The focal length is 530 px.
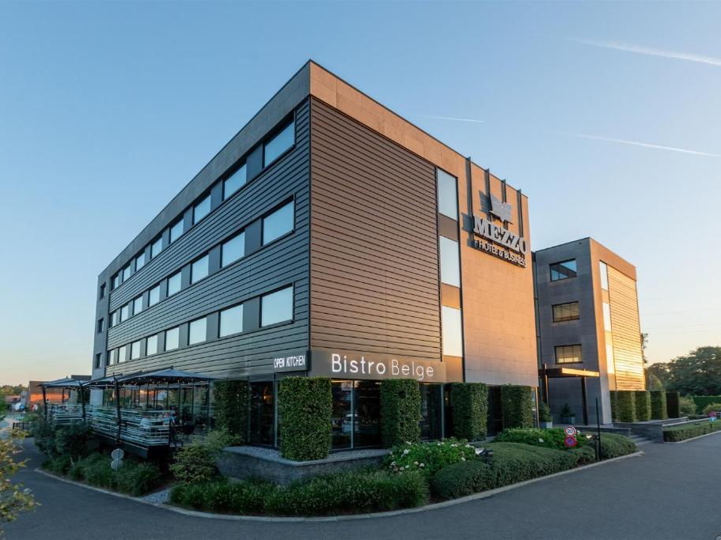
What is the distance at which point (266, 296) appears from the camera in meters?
18.8

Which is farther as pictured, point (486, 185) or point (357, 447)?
point (486, 185)

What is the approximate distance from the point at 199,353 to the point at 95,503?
30.2 feet

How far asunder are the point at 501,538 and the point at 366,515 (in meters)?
3.11

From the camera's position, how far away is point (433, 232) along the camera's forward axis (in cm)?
2171

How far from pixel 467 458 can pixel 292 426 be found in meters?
5.30

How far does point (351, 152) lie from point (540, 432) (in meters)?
12.9

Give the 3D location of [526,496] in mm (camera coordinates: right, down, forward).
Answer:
(4293, 5868, 13715)

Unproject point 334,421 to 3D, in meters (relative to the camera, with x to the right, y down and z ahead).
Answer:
(-0.81, 4.70, 16.34)

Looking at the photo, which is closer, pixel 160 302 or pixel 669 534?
pixel 669 534

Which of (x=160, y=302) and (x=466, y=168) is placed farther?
(x=160, y=302)

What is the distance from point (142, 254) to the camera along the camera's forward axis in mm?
33790

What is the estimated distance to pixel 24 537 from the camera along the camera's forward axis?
1107cm

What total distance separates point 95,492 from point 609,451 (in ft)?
60.9

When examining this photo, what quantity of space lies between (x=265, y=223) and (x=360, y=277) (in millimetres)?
4448

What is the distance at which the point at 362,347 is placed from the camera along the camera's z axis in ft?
56.9

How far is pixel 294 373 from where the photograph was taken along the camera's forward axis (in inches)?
648

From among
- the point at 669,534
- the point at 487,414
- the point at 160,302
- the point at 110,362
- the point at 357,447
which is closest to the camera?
the point at 669,534

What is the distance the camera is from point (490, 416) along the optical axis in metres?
23.3

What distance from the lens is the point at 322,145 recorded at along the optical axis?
17.8m

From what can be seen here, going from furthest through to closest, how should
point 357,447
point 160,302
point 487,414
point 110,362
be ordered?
point 110,362
point 160,302
point 487,414
point 357,447

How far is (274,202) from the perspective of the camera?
1904 centimetres

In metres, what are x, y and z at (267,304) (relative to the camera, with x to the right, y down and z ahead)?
(-3.31, 1.23, 18.68)
